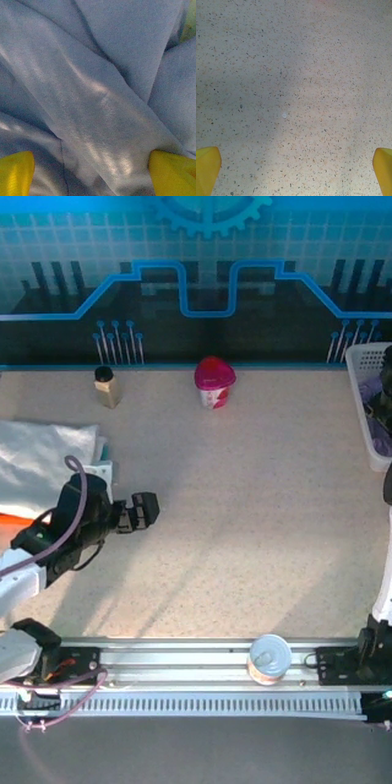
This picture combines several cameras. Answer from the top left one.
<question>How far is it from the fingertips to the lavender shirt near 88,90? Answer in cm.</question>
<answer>4.1</answer>
